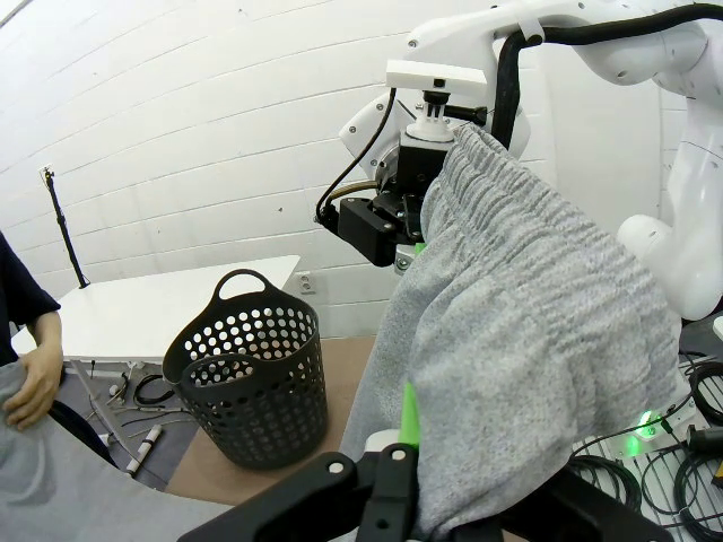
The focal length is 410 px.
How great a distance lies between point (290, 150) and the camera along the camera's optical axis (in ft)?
5.433

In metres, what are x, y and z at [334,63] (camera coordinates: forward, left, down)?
(1.509, 0.102, -0.862)

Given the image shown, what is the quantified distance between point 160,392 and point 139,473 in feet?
2.027

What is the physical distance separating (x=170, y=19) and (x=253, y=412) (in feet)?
5.899

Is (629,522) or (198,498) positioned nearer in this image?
(629,522)

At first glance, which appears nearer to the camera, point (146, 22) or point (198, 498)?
point (198, 498)

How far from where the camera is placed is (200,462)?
23.33 inches

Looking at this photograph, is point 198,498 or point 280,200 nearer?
point 198,498

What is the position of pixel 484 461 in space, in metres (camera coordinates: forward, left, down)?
(0.077, -0.026, 0.039)

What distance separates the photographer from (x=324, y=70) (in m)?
1.524

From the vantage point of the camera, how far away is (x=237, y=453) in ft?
1.777

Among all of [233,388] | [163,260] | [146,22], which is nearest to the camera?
[233,388]

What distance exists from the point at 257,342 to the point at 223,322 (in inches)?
2.75

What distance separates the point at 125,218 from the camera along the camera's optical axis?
1875 millimetres

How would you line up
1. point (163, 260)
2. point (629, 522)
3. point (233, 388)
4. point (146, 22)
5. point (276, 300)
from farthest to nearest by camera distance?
point (163, 260)
point (146, 22)
point (276, 300)
point (233, 388)
point (629, 522)

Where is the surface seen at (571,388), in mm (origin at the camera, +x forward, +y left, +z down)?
(80, -47, 25)

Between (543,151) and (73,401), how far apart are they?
10.084 feet

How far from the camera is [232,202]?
1.769m

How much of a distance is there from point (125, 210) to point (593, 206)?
2.269 meters

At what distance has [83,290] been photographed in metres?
1.486

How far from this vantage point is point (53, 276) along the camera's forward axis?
6.952 ft

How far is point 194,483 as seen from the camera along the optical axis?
553mm

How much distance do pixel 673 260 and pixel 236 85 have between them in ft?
5.509
